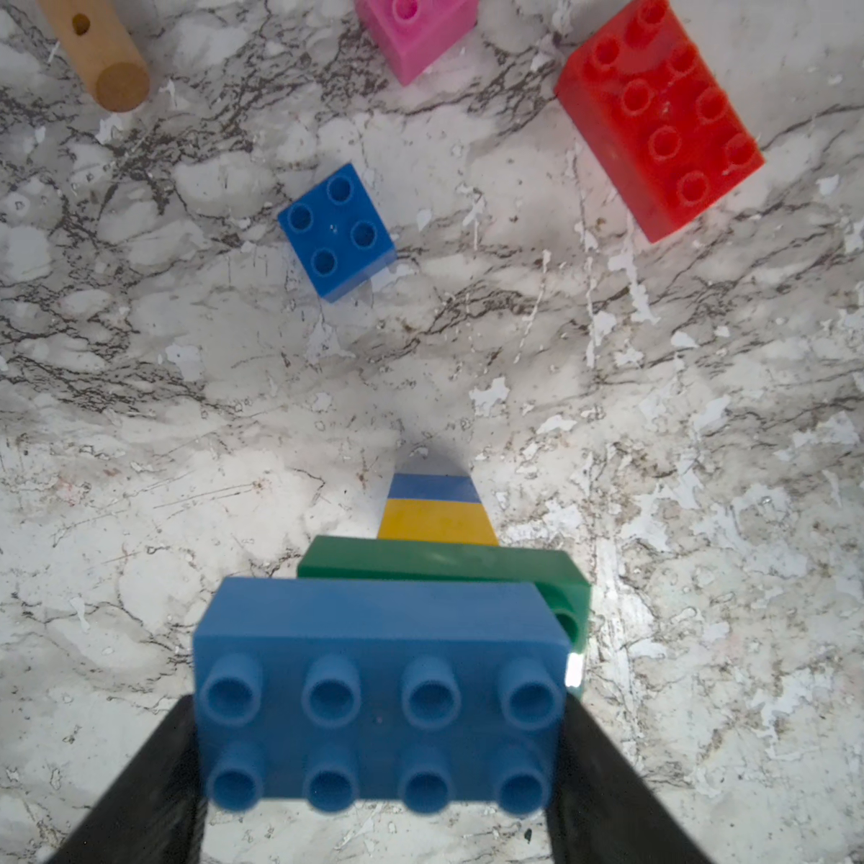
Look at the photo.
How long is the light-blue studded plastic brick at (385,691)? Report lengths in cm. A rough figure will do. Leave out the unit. 6
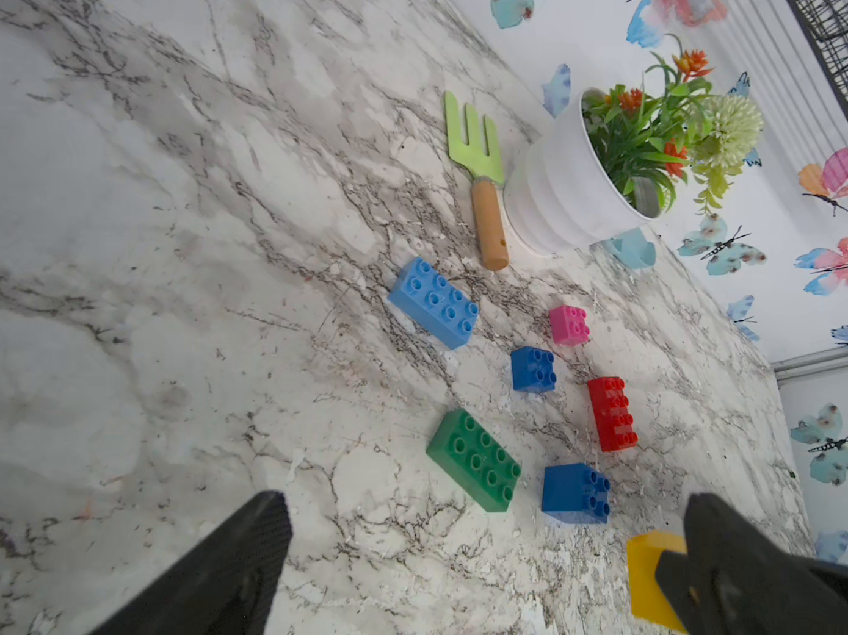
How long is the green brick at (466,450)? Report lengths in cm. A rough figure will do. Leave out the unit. 7
